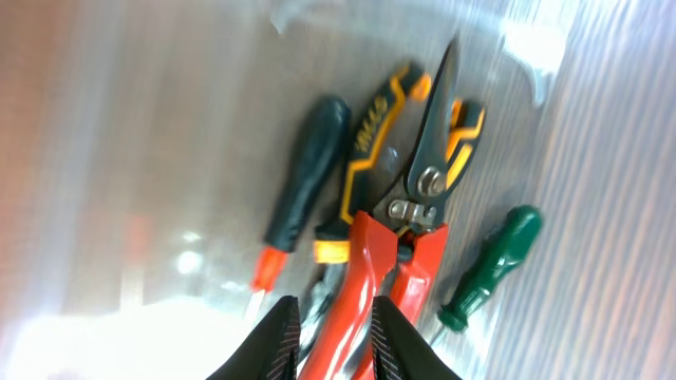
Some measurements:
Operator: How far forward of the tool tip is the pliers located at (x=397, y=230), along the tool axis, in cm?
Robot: 5.8
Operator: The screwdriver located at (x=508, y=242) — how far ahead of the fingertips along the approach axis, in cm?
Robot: 6.6
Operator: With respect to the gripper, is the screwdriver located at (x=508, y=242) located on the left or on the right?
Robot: right
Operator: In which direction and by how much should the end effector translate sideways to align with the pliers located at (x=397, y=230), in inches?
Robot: right by 1.1
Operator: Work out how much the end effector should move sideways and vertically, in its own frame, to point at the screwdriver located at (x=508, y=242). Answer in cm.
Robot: right by 8.3; down by 2.2
